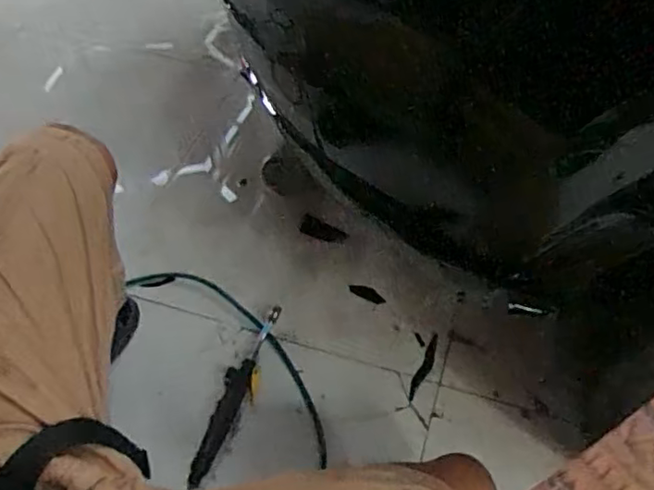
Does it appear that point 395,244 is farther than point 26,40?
No

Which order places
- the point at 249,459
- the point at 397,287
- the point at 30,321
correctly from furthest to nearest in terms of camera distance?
1. the point at 397,287
2. the point at 249,459
3. the point at 30,321

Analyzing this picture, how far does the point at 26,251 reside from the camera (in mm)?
516

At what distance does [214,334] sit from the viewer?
94.4 centimetres

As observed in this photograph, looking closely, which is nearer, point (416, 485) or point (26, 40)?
point (416, 485)

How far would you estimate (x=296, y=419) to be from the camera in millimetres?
836

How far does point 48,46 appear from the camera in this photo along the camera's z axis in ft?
5.161

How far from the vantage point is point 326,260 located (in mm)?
1022

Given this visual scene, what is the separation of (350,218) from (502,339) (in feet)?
1.085

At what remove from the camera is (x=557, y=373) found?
2.742 feet

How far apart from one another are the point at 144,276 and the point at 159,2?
821 mm

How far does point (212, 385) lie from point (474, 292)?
16.86 inches

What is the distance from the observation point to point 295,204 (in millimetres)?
1057

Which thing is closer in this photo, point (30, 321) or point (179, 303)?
point (30, 321)

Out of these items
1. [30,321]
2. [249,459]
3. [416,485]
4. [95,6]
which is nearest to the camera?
[30,321]

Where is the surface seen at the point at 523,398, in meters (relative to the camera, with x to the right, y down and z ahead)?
(0.283, 0.222, 0.833)

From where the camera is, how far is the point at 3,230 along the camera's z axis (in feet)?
1.705

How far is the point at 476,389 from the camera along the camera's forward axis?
2.830 feet

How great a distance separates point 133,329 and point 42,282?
1.527 feet

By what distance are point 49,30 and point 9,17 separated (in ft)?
0.367

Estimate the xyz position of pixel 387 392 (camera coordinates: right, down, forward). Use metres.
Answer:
(0.091, 0.222, 0.880)

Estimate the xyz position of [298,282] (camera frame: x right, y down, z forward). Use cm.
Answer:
(-4.8, 6.4, 100.6)

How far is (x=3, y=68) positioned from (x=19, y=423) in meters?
1.381
